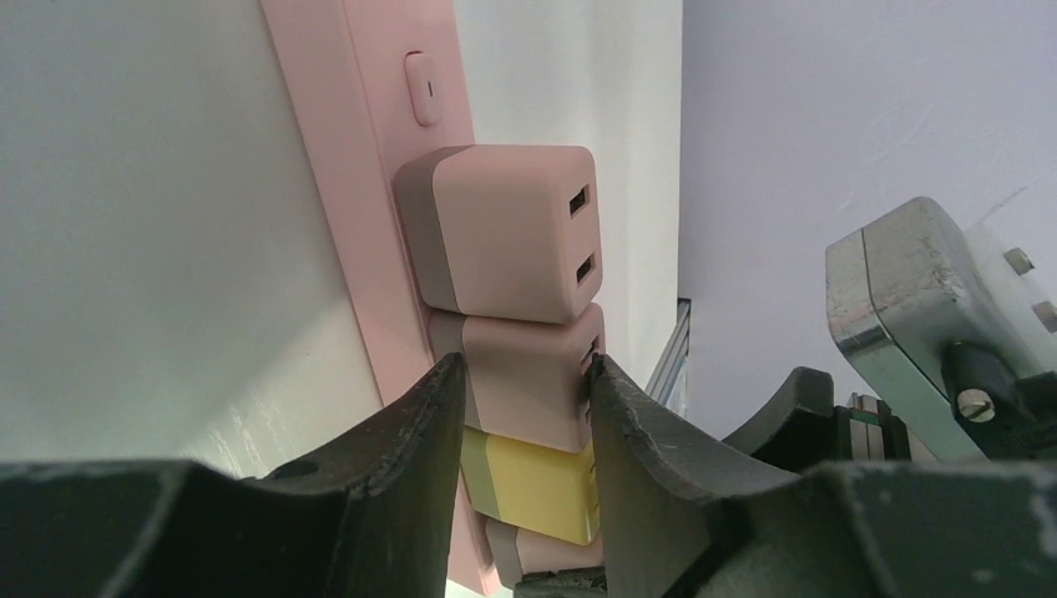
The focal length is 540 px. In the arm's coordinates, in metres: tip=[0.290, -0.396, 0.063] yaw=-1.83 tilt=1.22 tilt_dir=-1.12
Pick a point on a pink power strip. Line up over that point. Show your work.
Pink power strip: at (368, 50)
Going straight down, the gripper lands at: (525, 365)
Offset right in the picture ≈ -0.024 m
Offset up in the picture ≈ 0.079 m
Picture right, in the arm's axes = (cos(yaw), sin(yaw)) = (cos(-1.83), sin(-1.83)) = (-0.256, -0.967)
Picture up, in the arm's axes = (-sin(yaw), cos(yaw)) = (0.967, -0.256)
Move = offset right × picture right + offset up × picture up = -0.024 × (-0.256, -0.967) + 0.079 × (0.967, -0.256) = (0.083, 0.003) m
New position = tip + move = (0.290, -0.396) + (0.083, 0.003) = (0.373, -0.393) m
Distance to move = √(0.083² + 0.003²) = 0.083 m
Lined up before the move (within 0.02 m)? 0.083 ≥ 0.02, so no
